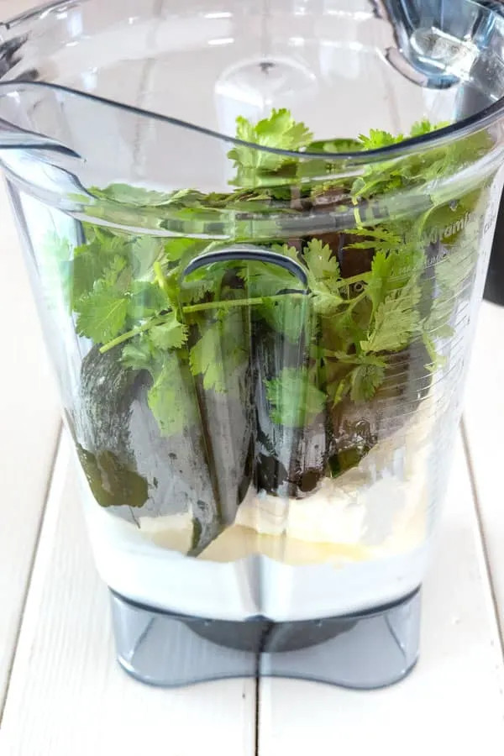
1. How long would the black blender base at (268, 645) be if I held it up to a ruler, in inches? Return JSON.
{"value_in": 5.3}
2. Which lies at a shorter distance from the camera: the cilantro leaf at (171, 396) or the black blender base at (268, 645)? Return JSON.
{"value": "cilantro leaf"}
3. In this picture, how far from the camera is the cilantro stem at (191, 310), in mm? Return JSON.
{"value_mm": 445}
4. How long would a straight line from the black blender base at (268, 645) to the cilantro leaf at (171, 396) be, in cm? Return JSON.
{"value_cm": 16.0}
